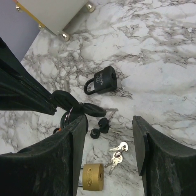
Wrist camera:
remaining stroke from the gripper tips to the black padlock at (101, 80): 18 centimeters
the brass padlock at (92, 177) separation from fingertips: 21 centimeters
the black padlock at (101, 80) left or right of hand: left
